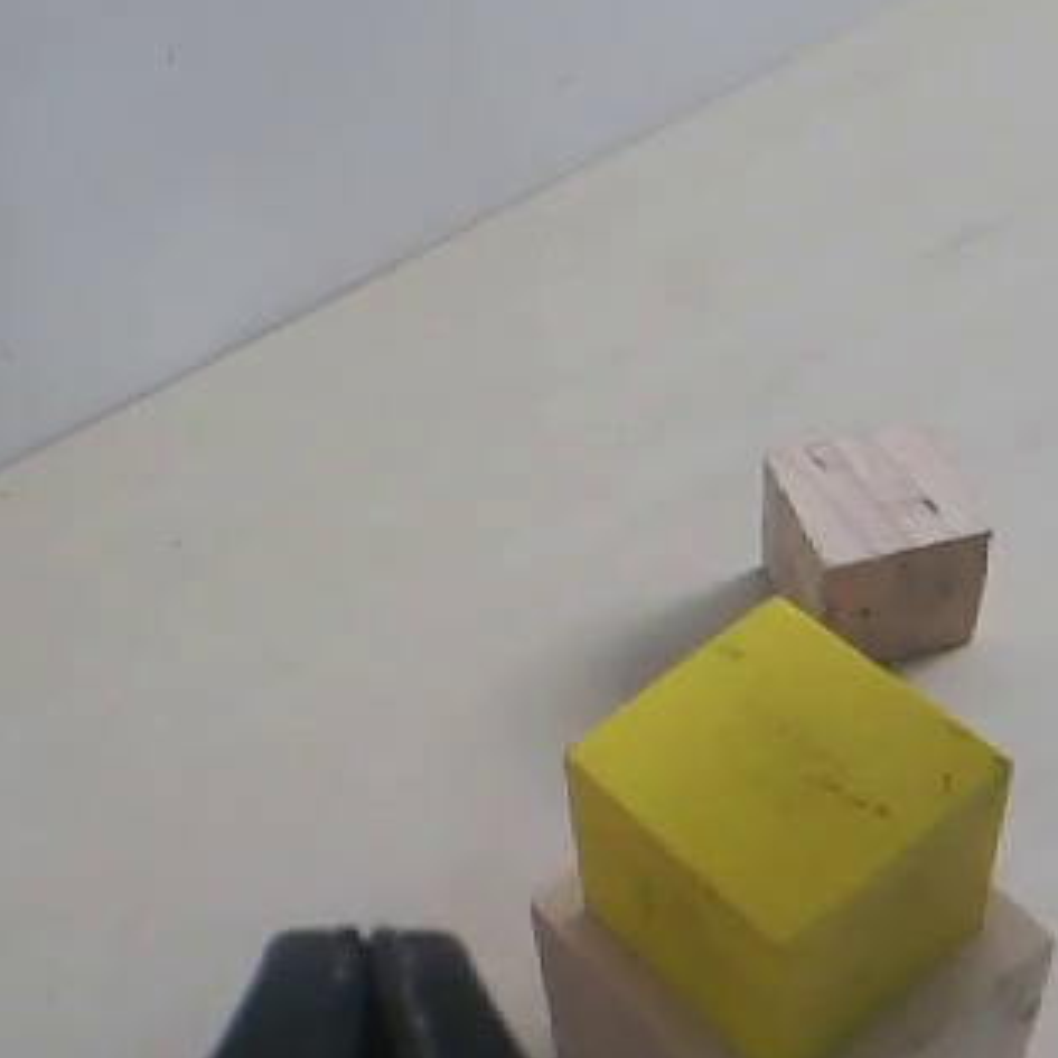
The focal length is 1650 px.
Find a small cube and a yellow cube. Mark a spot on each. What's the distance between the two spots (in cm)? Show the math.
Small cube: pixel (874, 529), depth ≈ 47.0 cm
Yellow cube: pixel (784, 814), depth ≈ 30.9 cm
Offset in the image plane ≈ 9.0 cm
Depth offset = 47.0 - 30.9 = 16.1 cm
Distance = √(offset in the image plane² + depth offset²) = √(9.0² + 16.1²) = 18.4 cm
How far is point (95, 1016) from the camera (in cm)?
45.9
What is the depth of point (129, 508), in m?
0.59
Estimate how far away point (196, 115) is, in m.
0.58
